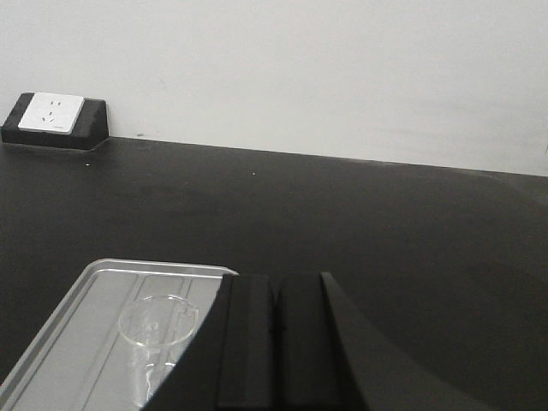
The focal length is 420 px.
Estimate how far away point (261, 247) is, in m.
0.49
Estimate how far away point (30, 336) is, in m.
0.33
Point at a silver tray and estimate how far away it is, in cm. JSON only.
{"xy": [69, 370], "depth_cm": 30.3}
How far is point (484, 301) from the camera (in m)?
0.43
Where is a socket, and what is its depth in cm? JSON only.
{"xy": [52, 113], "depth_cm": 73.7}
